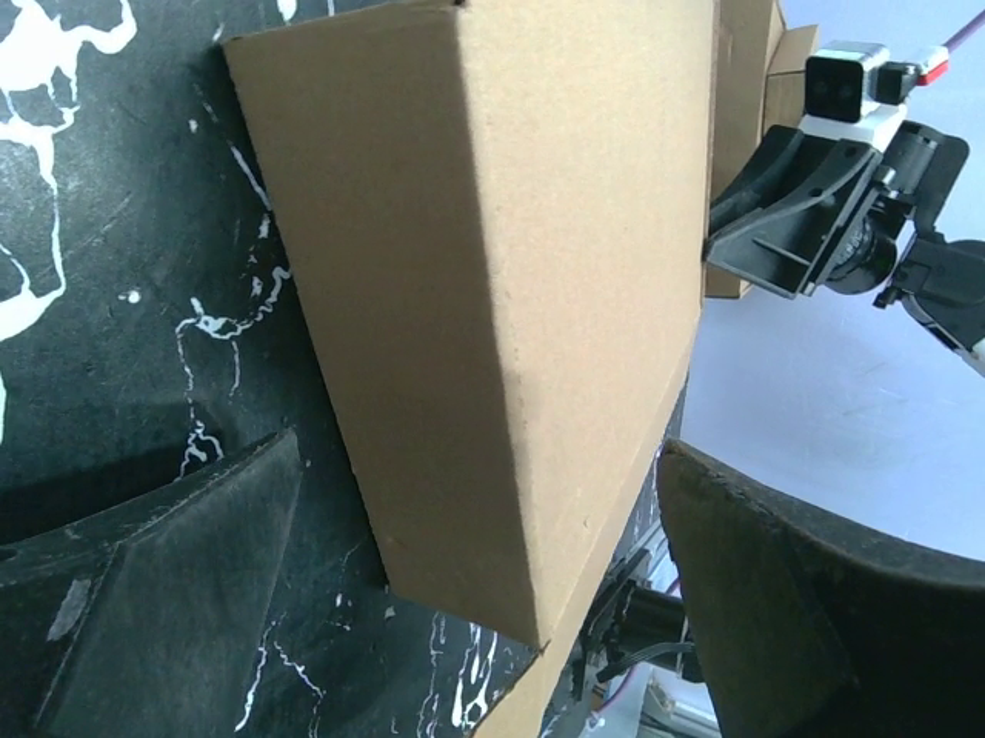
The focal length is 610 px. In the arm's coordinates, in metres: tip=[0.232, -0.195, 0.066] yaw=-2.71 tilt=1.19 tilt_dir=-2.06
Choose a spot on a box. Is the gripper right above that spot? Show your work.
Box: pixel (484, 168)
Where the gripper would land: (473, 449)
Gap right in the picture ≈ -0.009 m
Gap up in the picture ≈ 0.066 m
Picture right, in the arm's axes = (cos(yaw), sin(yaw)) = (cos(-2.71), sin(-2.71)) = (-0.908, -0.418)
Picture up, in the arm's axes = (-sin(yaw), cos(yaw)) = (0.418, -0.908)
Move = gap right × picture right + gap up × picture up = -0.009 × (-0.908, -0.418) + 0.066 × (0.418, -0.908) = (0.036, -0.056) m
Goal = tip + move = (0.232, -0.195) + (0.036, -0.056) = (0.268, -0.251) m
Length of the move = √(0.036² + (-0.056)²) = 0.067 m
Lined up (within 0.02 m)? 0.067 ≥ 0.02, so no
